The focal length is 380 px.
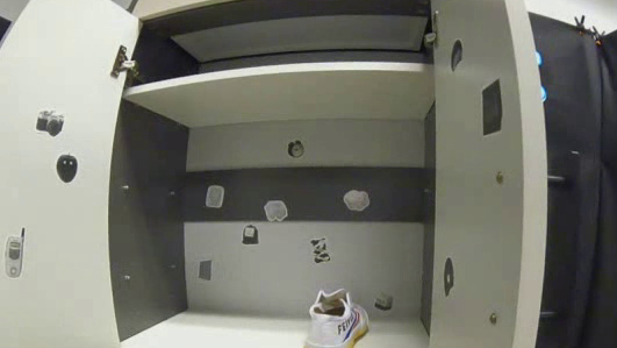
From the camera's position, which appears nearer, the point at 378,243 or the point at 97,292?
the point at 97,292

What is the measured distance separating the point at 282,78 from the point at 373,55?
0.306m

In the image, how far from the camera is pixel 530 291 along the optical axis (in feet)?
0.540

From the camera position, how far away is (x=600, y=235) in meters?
0.852

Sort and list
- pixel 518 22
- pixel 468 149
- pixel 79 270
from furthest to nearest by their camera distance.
pixel 79 270 → pixel 468 149 → pixel 518 22

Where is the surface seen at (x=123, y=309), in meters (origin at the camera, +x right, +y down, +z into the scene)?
(-0.312, 0.222, 0.519)

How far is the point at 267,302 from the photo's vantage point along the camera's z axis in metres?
0.720

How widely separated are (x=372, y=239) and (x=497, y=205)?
511 millimetres

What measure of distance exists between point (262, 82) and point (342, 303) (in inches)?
15.96

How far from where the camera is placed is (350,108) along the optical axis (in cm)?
68.2

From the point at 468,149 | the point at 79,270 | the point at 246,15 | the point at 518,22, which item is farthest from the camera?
the point at 246,15

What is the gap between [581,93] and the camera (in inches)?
37.22

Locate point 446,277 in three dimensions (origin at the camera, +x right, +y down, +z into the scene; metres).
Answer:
(0.135, 0.112, 0.332)

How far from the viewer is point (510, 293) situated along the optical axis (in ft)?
0.579

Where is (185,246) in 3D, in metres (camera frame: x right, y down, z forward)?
(-0.272, 0.163, 0.769)

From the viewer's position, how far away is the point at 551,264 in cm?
86.4

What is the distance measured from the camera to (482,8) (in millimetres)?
245

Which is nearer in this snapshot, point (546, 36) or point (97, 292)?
point (97, 292)

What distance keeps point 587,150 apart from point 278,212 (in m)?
0.929

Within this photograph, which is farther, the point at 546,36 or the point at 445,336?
the point at 546,36

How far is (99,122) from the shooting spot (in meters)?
0.488

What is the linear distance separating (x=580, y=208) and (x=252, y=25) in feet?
3.315

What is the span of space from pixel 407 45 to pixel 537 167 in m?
0.604
